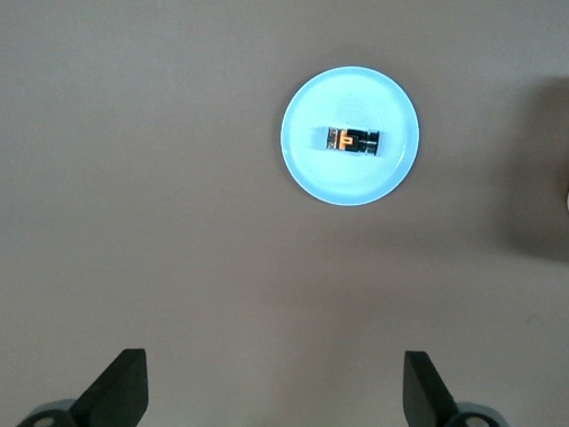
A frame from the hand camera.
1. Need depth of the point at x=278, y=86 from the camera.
The distance between the camera and the point at x=278, y=86 comes out to 0.589 meters.
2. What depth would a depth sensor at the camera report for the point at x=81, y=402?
The point at x=81, y=402 lies at roughly 0.120 meters from the camera.
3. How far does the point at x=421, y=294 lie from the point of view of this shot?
The camera sees the point at x=421, y=294 at a depth of 0.647 meters.
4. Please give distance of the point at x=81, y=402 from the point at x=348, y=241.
The real-world distance between the point at x=81, y=402 and the point at x=348, y=241 is approximately 0.536 meters.
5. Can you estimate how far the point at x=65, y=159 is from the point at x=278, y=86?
The straight-line distance between the point at x=278, y=86 and the point at x=65, y=159 is 0.320 meters.
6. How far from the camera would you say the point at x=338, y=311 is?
The point at x=338, y=311 is at a depth of 0.661 meters.
